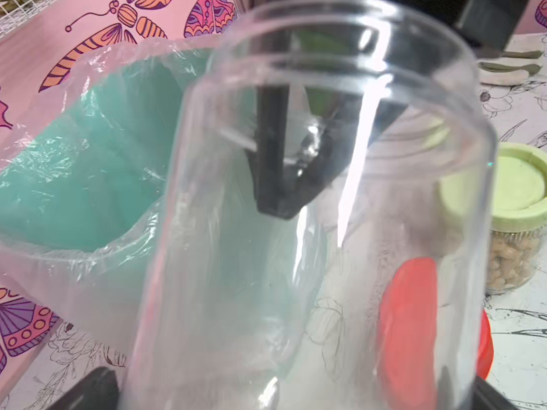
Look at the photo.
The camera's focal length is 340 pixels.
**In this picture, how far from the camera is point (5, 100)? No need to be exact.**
465 mm

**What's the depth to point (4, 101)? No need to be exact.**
463 mm

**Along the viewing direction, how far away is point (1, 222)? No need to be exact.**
257 mm

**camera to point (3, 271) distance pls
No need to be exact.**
228 mm

